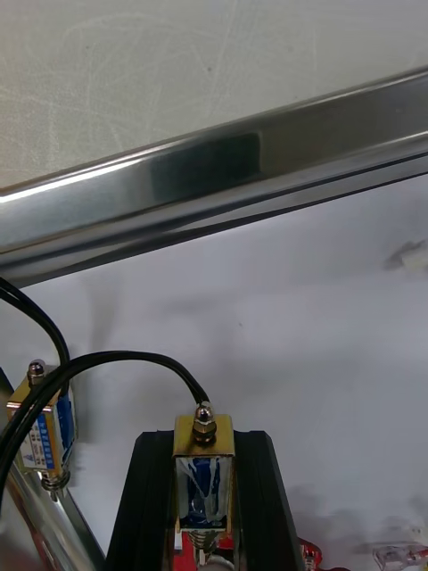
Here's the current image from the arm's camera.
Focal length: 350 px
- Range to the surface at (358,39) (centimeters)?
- 8.8 cm
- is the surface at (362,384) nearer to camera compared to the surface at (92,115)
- Nope
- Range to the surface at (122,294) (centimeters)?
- 10.6 cm
